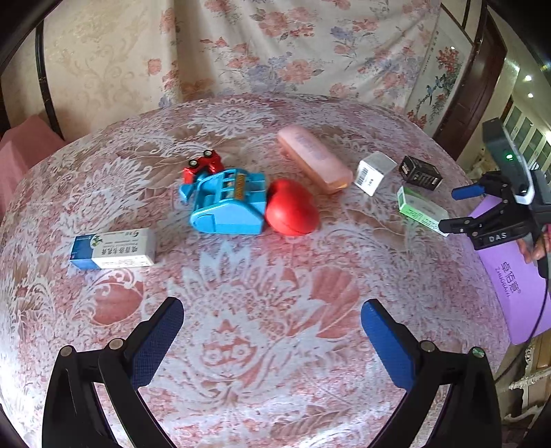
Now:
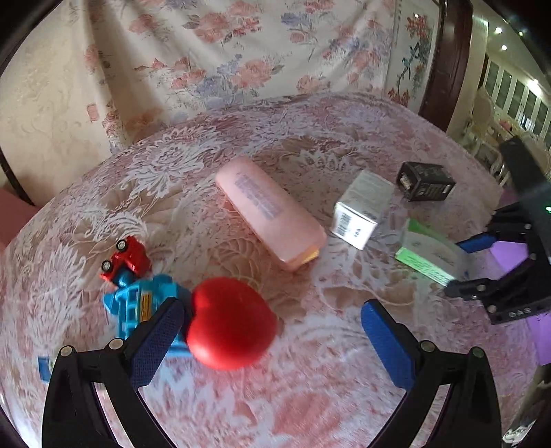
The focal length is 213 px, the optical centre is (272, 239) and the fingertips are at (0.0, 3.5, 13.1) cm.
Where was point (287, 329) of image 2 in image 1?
[323, 226]
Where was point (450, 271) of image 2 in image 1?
[434, 218]
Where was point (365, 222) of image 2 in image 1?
[377, 174]
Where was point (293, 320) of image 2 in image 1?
[328, 222]
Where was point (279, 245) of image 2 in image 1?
[324, 174]
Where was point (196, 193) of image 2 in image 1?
[258, 142]
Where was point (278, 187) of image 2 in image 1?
[324, 145]
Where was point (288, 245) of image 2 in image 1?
[329, 175]
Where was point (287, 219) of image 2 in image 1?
[330, 162]
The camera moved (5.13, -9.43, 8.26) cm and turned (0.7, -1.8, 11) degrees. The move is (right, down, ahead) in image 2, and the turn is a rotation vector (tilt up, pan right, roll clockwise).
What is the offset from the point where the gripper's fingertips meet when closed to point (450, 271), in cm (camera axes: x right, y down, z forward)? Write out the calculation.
Same point in image 1: (434, 218)
Lens distortion: too large to triangulate
Depth by eye ~ 15.5 cm
Right of the camera ~ 17.8 cm
Down from the camera ~ 3.2 cm
From the fingertips = (right, down, depth) - fingertips = (17.8, 3.2, 15.5) - (0.0, 3.5, 13.1) = (17.8, -0.3, 2.4) cm
Between the fingers? no
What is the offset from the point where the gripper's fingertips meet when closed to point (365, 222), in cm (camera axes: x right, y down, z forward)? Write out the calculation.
Same point in image 1: (377, 174)
Lens distortion: too large to triangulate
Depth by eye ~ 16.4 cm
Right of the camera ~ 7.7 cm
Down from the camera ~ -1.4 cm
From the fingertips = (right, down, depth) - fingertips = (7.7, -1.4, 16.4) - (0.0, 3.5, 13.1) = (7.7, -4.9, 3.3) cm
Between the fingers? no
